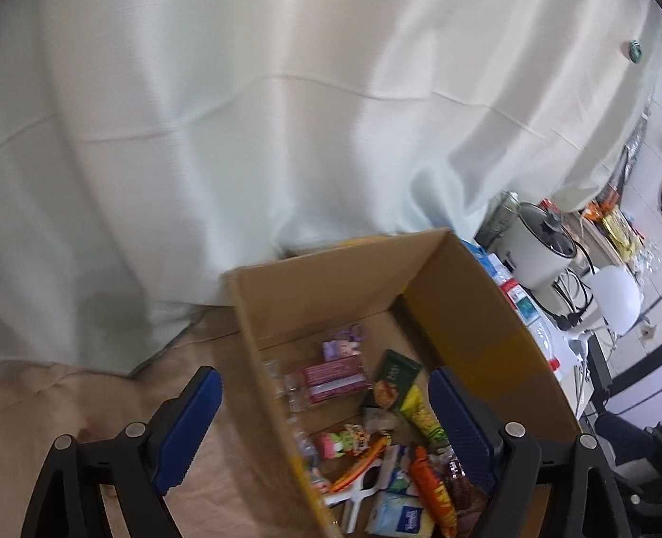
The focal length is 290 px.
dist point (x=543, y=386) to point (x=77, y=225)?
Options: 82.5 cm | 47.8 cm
47.8 cm

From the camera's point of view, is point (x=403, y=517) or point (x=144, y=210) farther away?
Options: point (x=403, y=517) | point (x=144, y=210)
point (x=403, y=517)

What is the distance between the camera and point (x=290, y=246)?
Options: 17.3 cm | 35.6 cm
35.6 cm

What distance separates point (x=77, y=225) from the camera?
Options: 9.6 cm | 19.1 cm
19.1 cm

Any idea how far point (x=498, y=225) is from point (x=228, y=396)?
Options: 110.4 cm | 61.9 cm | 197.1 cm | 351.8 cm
61.9 cm

